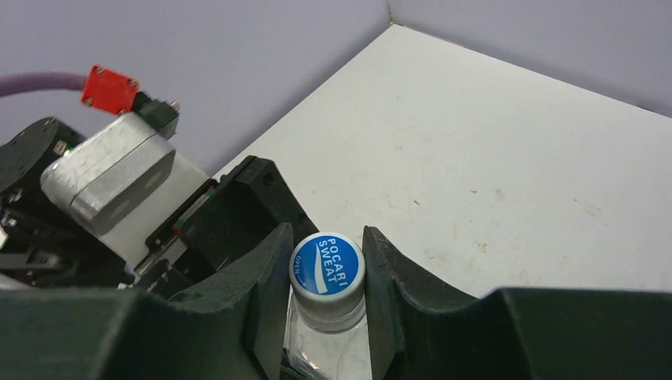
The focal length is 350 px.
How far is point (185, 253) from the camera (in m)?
0.179
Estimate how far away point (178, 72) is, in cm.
62.4
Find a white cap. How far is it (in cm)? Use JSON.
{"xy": [327, 269], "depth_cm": 13.2}
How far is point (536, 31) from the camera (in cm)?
60.0
